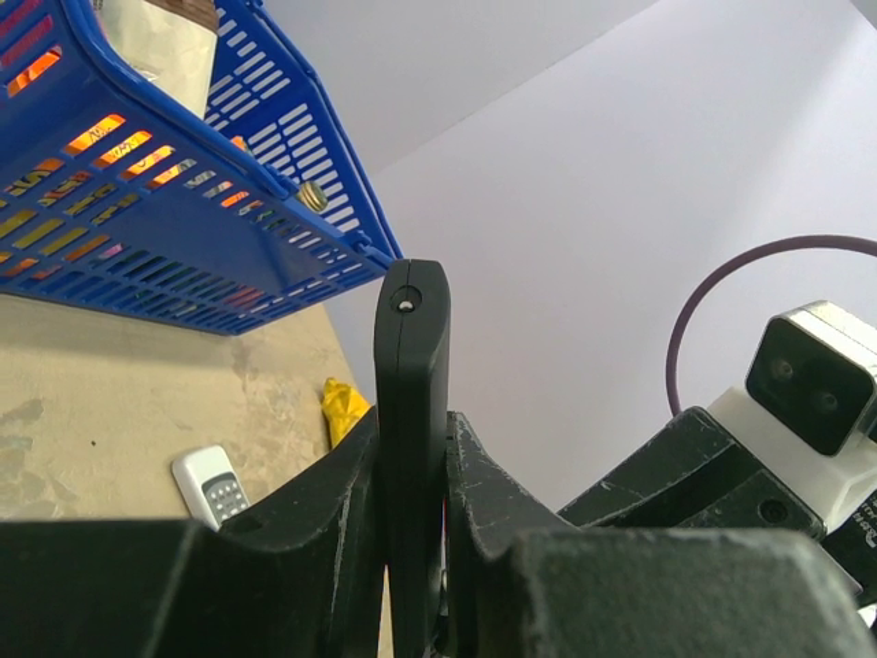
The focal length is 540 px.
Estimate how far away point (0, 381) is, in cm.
32.7
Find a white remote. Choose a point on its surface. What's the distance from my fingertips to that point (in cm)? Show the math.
Where the fingertips would meet: at (417, 421), depth ≈ 14.8 cm
White remote: at (214, 496), depth ≈ 42.3 cm
Forward = object depth − fingertip depth = 42.3 − 14.8 = 27.5 cm
Right of the fingertips ≈ -17.8 cm
Down from the fingertips ≈ 10.6 cm
Distance = √(forward² + right² + down²) = √(27.5² + (-17.8)² + 10.6²) = 34.4 cm
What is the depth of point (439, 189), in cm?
91.6
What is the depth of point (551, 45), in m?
0.851
